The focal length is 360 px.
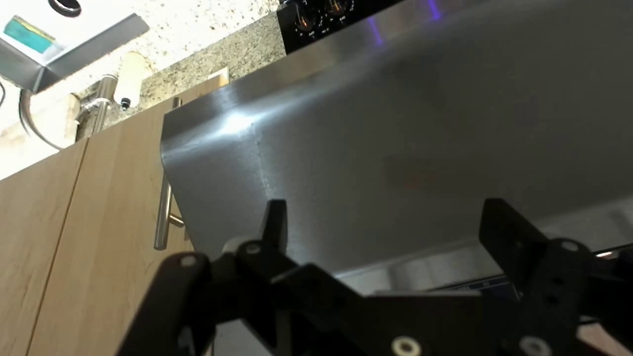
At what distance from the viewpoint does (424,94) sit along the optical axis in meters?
0.194

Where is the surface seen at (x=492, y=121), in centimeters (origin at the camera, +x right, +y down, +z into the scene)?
(9.6, -3.2, 20.2)

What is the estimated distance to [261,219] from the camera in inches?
10.16

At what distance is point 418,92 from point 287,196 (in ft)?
0.348

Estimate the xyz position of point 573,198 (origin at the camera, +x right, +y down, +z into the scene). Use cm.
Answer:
(16.4, 1.2, 23.4)

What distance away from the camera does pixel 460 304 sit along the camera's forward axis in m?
0.092

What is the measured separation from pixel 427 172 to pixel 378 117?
0.168 ft

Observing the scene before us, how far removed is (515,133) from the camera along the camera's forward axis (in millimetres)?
206

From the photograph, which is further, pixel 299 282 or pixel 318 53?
pixel 318 53

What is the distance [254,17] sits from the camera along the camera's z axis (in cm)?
105.9

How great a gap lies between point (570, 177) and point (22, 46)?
5.097 ft

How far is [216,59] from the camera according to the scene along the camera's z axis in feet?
3.485

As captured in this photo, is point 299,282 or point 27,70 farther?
point 27,70

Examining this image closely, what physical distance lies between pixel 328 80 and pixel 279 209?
8.5 cm

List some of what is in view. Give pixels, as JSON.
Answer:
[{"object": "panel", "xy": [487, 286]}]

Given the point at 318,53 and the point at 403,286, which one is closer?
the point at 318,53

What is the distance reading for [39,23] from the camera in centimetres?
115.4

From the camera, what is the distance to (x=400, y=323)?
0.250ft
